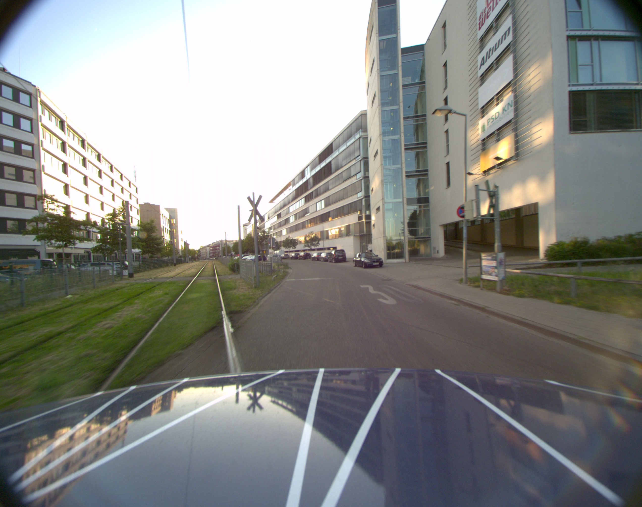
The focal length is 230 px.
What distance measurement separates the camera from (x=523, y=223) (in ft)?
79.9

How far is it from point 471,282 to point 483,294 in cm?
187

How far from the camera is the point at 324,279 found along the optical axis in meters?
14.3

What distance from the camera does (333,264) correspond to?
2908 cm

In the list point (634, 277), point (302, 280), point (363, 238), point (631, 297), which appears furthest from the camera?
point (363, 238)

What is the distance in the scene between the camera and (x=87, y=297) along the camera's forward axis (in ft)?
32.6

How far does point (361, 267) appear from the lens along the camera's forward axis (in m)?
21.8

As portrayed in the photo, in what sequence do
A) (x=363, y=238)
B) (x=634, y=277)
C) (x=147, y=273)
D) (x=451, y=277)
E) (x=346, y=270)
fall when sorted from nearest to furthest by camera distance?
(x=634, y=277) → (x=451, y=277) → (x=346, y=270) → (x=147, y=273) → (x=363, y=238)

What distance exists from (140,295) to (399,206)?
76.5 feet

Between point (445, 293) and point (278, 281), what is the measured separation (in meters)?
8.68

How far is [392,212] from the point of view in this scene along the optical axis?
32.6 m

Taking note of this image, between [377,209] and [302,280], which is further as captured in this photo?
[377,209]

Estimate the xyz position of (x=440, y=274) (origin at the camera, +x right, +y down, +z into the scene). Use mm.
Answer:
(6984, 1084, 13348)

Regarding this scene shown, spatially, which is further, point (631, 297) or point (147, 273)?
point (147, 273)

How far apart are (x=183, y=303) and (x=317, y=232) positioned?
152 feet

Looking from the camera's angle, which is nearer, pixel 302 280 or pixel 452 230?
pixel 302 280

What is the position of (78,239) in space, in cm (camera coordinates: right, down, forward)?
(-1761, -120, 1630)

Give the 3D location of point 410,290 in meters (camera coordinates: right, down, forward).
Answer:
(3.80, 1.50, 9.77)

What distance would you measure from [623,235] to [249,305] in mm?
19281

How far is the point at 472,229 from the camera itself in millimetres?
32904

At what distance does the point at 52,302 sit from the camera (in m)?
9.17

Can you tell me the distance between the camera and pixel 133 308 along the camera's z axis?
7418 mm

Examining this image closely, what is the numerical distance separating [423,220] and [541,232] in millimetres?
15278
